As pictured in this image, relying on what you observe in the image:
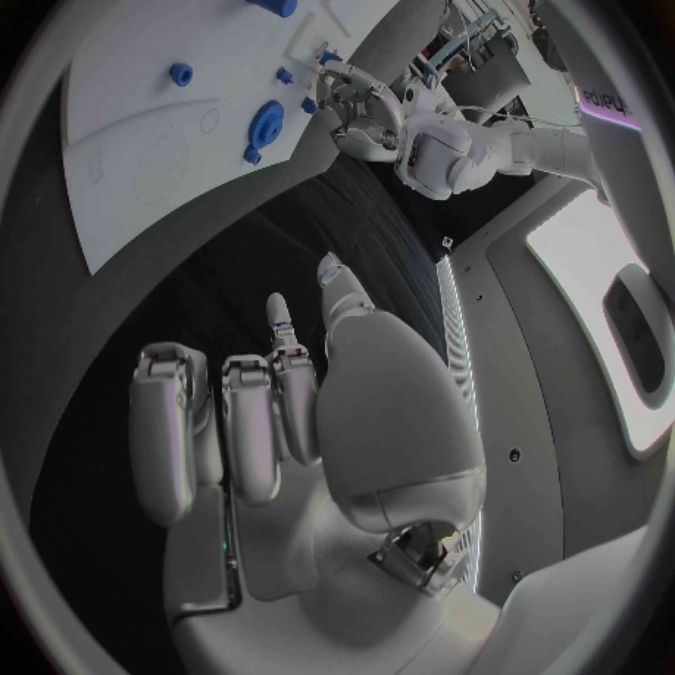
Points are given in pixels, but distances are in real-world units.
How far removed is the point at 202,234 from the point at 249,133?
15.5 centimetres

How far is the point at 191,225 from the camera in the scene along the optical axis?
225 millimetres

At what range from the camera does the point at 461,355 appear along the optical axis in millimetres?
1641

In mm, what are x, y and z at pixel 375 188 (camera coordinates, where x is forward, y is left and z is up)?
(2115, -469, 1436)

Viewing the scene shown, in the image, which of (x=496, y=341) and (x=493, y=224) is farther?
(x=493, y=224)

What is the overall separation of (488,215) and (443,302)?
136.3 cm

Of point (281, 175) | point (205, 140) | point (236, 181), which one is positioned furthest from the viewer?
point (281, 175)

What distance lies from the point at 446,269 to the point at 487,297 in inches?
40.27

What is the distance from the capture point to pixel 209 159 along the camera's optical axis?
16.4 centimetres

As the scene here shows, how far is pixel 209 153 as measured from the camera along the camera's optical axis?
0.16 meters

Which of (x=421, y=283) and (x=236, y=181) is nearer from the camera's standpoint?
(x=236, y=181)

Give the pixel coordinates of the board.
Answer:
[147,103]

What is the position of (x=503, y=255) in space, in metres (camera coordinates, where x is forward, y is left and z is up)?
(1.735, -1.910, 0.751)

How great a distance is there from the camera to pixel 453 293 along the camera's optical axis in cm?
219.7

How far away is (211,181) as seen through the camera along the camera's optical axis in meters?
0.19

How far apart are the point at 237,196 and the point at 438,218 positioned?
300.9 cm

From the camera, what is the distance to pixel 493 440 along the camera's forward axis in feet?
3.38

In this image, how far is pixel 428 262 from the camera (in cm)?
257.4
